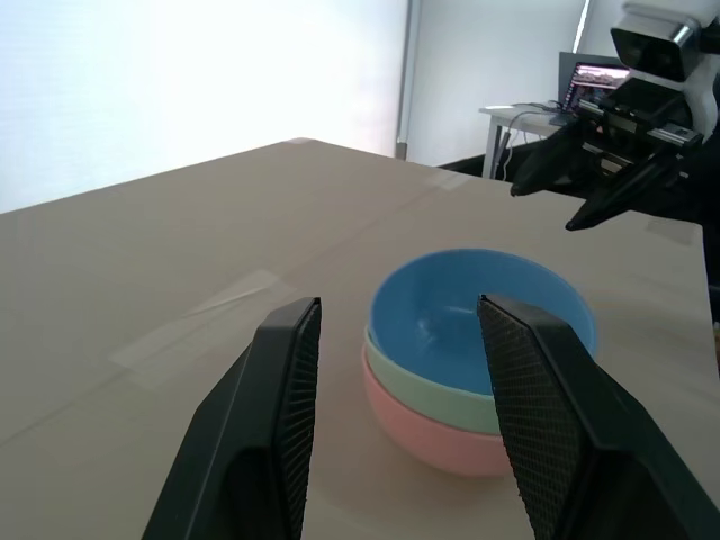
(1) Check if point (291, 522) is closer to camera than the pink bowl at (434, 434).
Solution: yes
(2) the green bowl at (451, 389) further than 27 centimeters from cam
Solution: no
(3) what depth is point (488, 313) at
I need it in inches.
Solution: I'd say 3.8 inches.
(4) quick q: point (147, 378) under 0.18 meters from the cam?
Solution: no
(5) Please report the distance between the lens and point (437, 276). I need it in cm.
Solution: Depth: 30.8 centimeters.
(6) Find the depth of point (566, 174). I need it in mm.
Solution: Estimated at 328 millimeters.
